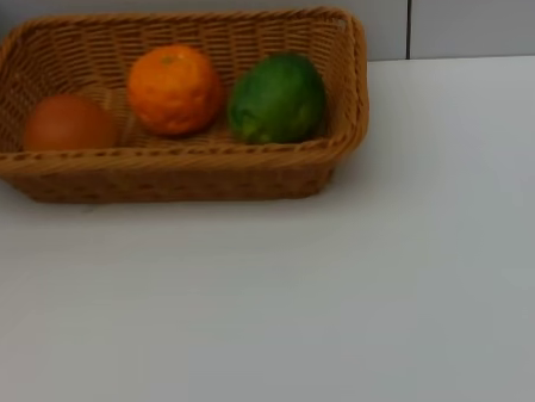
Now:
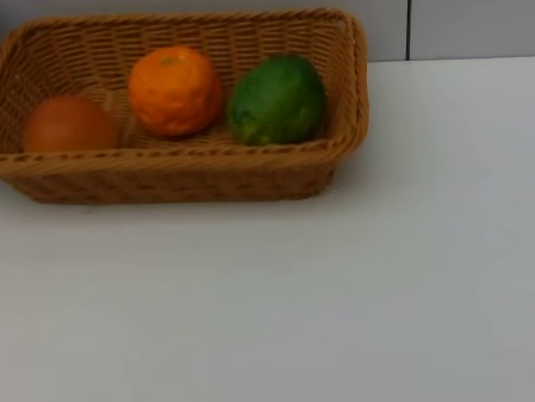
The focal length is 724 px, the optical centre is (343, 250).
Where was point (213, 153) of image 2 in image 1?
[213, 152]
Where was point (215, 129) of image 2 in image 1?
[214, 128]
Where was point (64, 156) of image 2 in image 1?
[64, 155]
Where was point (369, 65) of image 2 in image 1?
[370, 63]
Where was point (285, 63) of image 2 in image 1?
[285, 62]
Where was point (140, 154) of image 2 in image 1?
[139, 153]
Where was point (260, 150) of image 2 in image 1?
[260, 149]
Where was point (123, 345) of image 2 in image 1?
[122, 344]
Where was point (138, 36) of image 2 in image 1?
[138, 35]
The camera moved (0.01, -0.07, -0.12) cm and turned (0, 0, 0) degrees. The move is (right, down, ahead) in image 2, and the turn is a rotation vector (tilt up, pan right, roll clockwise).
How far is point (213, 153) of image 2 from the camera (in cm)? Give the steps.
Same point in image 1: (213, 152)
Lens distortion: small
Corrected for the turn = (213, 152) rotated by (0, 0, 0) degrees = (213, 152)
Shift in y = 152 − 153 = -1 px, too small to triangulate
Estimated depth ≈ 48.8 cm
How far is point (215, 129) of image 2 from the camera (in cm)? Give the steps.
Same point in image 1: (214, 128)
Lens distortion: small
Corrected for the turn = (214, 128) rotated by (0, 0, 0) degrees = (214, 128)
Shift in x = 214 − 215 = -1 px, too small to triangulate
Estimated depth ≈ 59.1 cm
